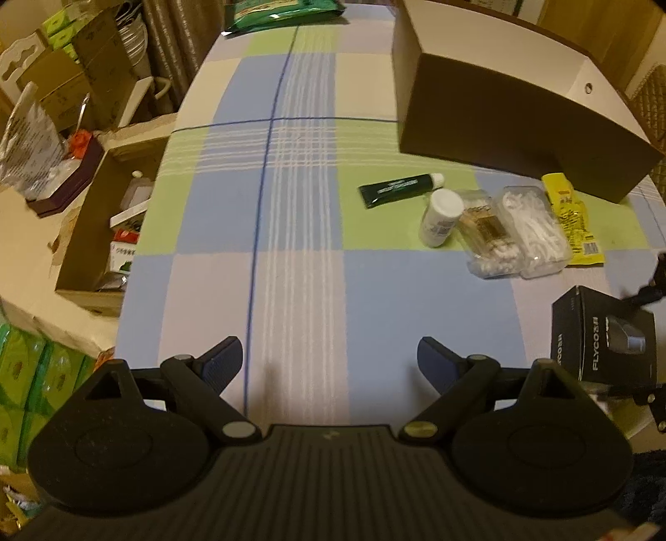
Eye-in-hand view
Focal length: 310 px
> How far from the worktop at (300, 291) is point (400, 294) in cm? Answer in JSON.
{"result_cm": 7.8}
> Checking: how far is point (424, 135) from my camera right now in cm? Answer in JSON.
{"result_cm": 27.8}
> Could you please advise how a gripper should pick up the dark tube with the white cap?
Grip it gently across the middle of its body, with the cap closed, so that the contents aren't squeezed out.
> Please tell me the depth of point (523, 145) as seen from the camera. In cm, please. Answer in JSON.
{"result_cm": 25.8}
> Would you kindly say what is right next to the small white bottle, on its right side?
A clear plastic pack with white contents is right next to the bottle, on its right.
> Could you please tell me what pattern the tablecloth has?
A plaid check pattern
